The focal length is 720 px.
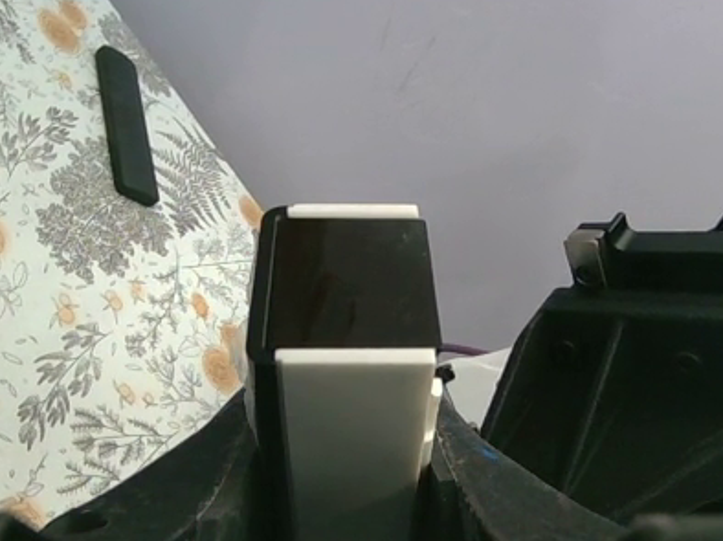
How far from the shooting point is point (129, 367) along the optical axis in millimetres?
470

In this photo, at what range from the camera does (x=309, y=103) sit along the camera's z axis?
0.746m

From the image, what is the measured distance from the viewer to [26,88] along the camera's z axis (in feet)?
1.688

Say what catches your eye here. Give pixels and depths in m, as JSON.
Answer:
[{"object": "black strip", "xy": [125, 151], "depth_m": 0.568}, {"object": "long white remote", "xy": [351, 408], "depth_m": 0.086}]

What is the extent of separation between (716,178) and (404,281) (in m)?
0.721

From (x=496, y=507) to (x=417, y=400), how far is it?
0.050 ft

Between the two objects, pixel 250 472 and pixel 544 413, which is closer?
pixel 250 472

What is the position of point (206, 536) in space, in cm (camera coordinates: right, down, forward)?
(-1.5, 2.5, 6.7)

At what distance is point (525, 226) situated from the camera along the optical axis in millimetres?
768

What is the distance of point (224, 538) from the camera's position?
0.234 feet

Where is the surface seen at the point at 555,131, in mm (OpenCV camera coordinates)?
(192, -137, 721)

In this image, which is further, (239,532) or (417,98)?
(417,98)

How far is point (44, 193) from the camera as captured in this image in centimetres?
48.0

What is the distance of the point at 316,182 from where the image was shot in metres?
0.782

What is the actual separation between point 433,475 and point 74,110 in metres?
0.536

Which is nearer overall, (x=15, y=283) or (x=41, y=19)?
(x=15, y=283)

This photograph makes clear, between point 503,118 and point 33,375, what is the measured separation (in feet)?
1.654

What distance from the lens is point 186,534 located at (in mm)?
65
